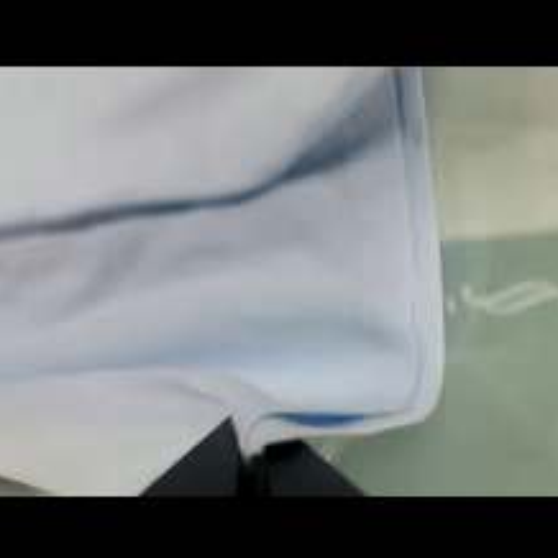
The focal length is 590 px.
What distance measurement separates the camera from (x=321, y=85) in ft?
0.690

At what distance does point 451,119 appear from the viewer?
0.646ft

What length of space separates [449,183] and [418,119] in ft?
0.078

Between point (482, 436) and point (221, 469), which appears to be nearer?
point (221, 469)

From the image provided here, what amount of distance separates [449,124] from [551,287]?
0.208 feet

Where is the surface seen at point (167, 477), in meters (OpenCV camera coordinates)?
(-0.027, 0.047, 0.136)

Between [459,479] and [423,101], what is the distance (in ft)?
0.482

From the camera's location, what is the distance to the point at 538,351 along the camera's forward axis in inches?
8.21

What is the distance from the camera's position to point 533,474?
0.222 m

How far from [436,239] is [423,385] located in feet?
0.193

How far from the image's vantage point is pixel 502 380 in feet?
0.713

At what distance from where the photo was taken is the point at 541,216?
0.193 metres

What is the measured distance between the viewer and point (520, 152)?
0.190 metres

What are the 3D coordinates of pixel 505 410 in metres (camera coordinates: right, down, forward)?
(0.084, 0.049, 0.221)

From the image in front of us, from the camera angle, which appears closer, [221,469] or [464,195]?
[221,469]

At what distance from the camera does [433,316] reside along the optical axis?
0.222 meters

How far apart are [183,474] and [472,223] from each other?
0.423 feet

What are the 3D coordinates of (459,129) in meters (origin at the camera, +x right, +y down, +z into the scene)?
(0.058, -0.048, 0.197)

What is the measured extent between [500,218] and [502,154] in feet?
0.068

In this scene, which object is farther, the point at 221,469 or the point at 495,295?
the point at 495,295

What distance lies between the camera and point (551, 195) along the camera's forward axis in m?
0.190
